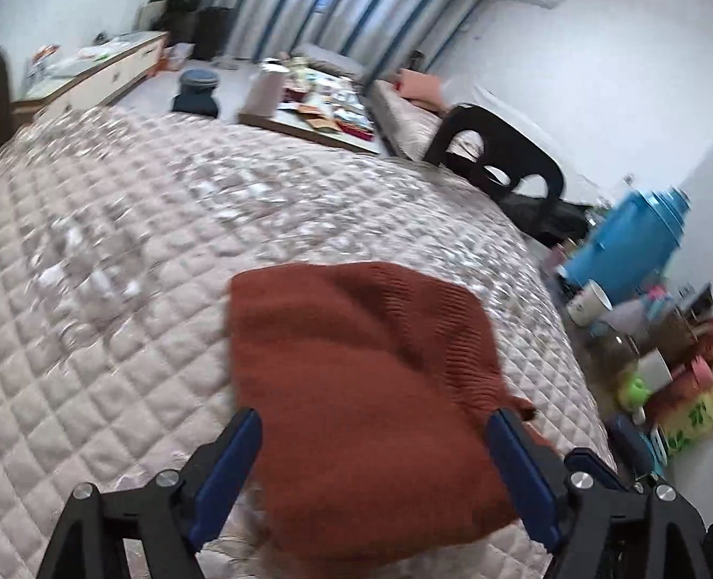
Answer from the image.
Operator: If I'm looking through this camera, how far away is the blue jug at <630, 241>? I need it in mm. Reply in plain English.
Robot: The camera sees the blue jug at <630, 241> at a depth of 495 mm.
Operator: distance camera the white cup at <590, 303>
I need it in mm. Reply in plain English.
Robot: The camera sees the white cup at <590, 303> at a depth of 503 mm.
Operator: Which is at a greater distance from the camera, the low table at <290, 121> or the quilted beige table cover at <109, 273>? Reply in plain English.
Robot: Of the pair the low table at <290, 121> and the quilted beige table cover at <109, 273>, the one farther out is the low table.
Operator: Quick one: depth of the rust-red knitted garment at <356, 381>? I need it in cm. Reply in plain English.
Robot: In camera coordinates, the rust-red knitted garment at <356, 381> has a depth of 19.1 cm.
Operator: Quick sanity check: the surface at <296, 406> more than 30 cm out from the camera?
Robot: nope
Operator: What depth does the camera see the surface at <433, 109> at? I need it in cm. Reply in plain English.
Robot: Seen from the camera, the surface at <433, 109> lies at a depth of 283.7 cm.
